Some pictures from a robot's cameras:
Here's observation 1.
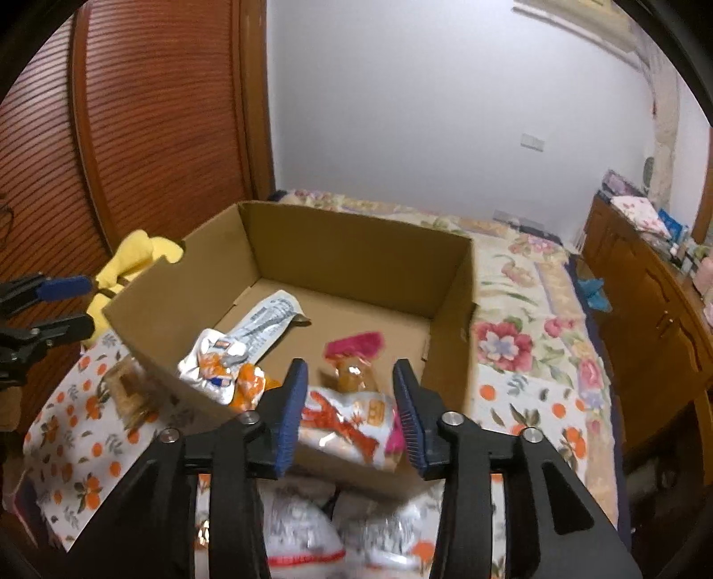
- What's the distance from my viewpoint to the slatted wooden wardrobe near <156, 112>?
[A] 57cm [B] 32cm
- [A]
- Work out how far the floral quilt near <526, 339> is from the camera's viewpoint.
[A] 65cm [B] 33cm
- [A]
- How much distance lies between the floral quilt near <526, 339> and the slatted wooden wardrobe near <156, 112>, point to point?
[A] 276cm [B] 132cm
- [B]
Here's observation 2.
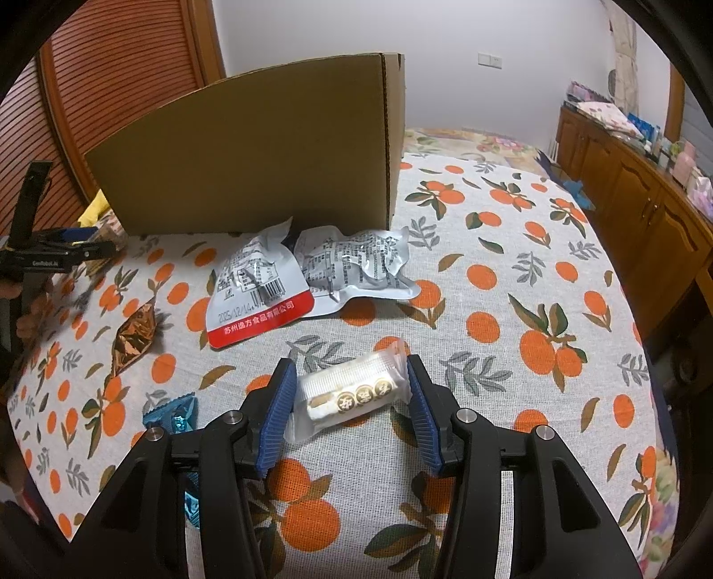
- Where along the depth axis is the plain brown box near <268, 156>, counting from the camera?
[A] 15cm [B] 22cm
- [A]
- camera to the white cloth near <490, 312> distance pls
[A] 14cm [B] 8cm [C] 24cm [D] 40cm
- [A]
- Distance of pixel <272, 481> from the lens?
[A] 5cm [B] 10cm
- [B]
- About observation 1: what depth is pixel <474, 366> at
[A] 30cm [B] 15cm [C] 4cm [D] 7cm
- [B]
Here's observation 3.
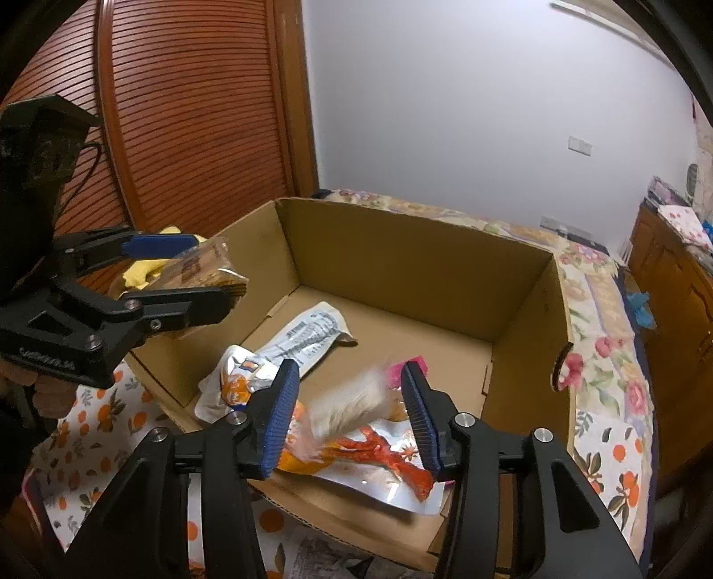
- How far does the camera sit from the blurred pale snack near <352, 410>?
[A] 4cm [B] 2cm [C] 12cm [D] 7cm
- [C]
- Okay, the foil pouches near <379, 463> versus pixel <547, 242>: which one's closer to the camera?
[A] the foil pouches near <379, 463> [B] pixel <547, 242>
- [A]
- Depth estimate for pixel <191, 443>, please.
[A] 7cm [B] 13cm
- [A]
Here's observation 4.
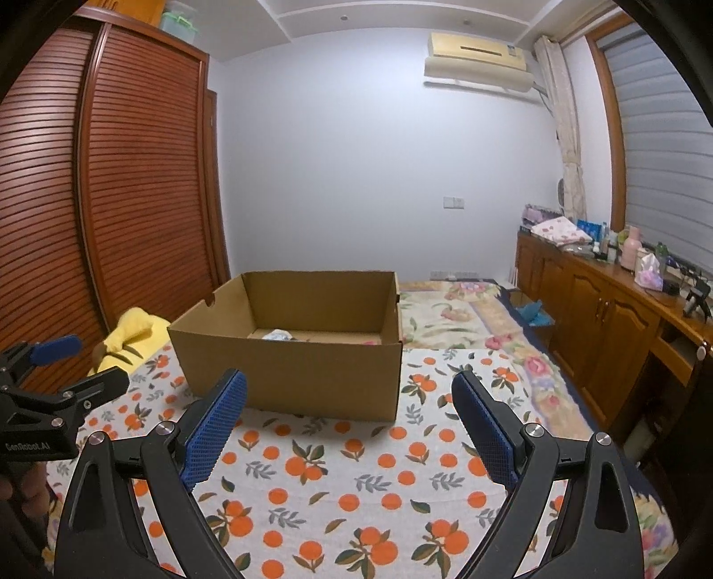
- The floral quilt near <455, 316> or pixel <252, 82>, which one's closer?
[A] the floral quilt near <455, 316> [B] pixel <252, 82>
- [A]
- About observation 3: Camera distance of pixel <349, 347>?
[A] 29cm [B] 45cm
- [A]
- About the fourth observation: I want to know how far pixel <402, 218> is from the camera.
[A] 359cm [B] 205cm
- [B]
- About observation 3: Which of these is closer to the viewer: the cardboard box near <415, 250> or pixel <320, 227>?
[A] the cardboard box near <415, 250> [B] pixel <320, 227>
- [A]
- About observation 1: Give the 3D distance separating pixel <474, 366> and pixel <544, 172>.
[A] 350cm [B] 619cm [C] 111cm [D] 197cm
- [D]
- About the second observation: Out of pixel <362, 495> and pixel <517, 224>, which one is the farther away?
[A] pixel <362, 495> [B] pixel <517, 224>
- [B]
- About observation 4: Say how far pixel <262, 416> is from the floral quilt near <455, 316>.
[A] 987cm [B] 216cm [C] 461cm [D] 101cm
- [D]
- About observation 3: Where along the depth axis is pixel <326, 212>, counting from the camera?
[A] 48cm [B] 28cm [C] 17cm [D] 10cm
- [B]
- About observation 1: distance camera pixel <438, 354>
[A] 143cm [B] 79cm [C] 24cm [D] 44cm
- [C]
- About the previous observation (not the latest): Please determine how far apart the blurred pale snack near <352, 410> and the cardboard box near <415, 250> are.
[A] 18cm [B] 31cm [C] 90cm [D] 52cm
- [A]
